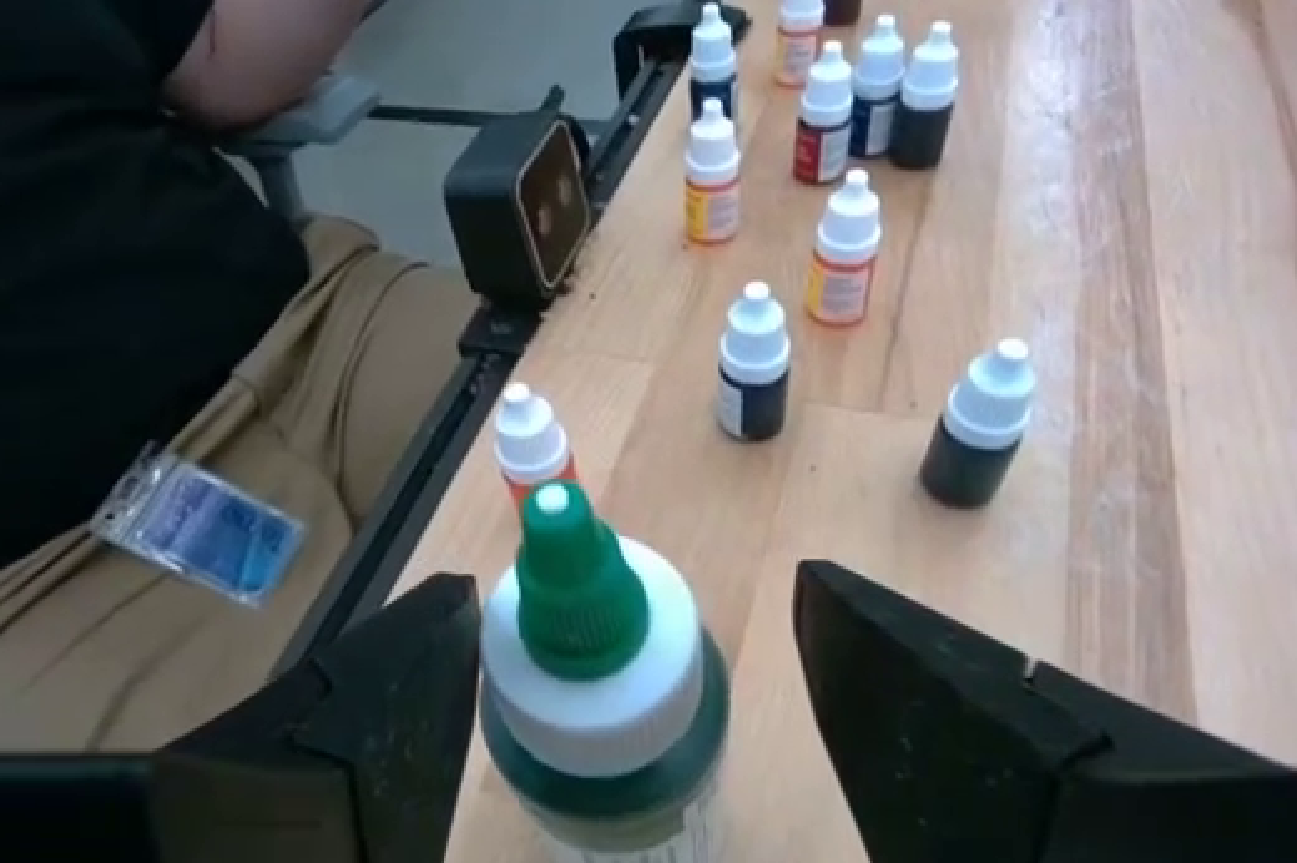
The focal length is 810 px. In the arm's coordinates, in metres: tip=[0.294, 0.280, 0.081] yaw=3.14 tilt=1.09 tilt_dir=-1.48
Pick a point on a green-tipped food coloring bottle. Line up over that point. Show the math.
Green-tipped food coloring bottle: pixel (597, 687)
Going straight down, the gripper lands at: (641, 590)
Error right in the image: about -0.005 m
Error up in the image: about -0.018 m
Image right, in the arm's axes = (cos(yaw), sin(yaw)) = (cos(3.14), sin(3.14)) = (-1.000, 0.002)
Image up, in the arm's axes = (-sin(yaw), cos(yaw)) = (-0.002, -1.000)
Move = error right * image right + error up * image up = -0.005 * (-1.000, 0.002) + (-0.018) * (-0.002, -1.000) = (0.005, 0.018) m
New position = tip + move = (0.294, 0.280) + (0.005, 0.018) = (0.299, 0.298) m
Distance to move = sqrt(0.005^2 + 0.018^2) = 0.019 m
Lined up to begin with (within 0.02 m)? 0.019 < 0.02, so yes
